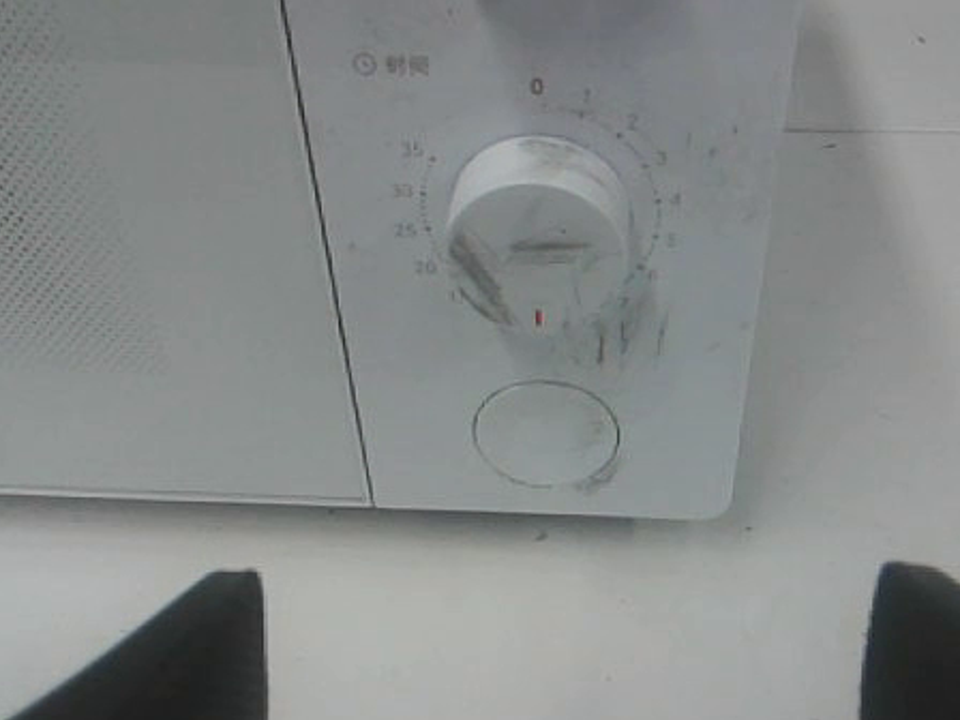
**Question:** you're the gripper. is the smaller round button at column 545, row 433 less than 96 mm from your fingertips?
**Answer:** no

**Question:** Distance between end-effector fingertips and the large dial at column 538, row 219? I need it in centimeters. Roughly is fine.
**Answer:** 10

